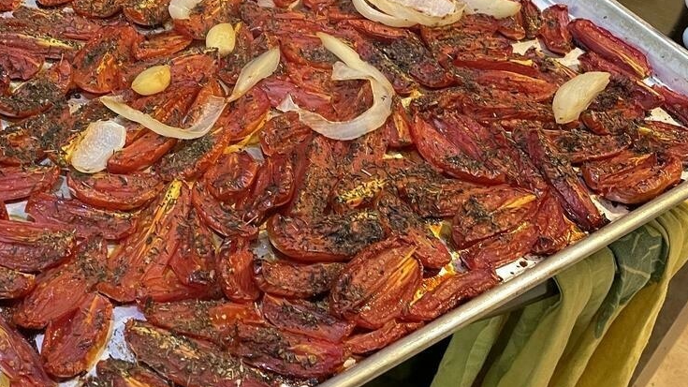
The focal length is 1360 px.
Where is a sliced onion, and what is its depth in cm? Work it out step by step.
Position in the image: (169, 129)
Opposite edges: (100, 100), (215, 121)
Span in pixels = √((215 - 100)² + (121 - 100)²) = 117 px
Physical span ≈ 7.0 cm
Distance from the camera = focal length × physical span / span in pixels = 1360 × 7.0 / 117 = 81.4 cm
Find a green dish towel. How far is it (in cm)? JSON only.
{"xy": [534, 384], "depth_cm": 82.5}
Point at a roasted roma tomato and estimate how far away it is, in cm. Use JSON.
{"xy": [202, 368], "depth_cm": 70.6}
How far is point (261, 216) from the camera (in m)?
0.787
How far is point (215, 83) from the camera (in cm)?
85.7
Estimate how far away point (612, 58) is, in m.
0.935
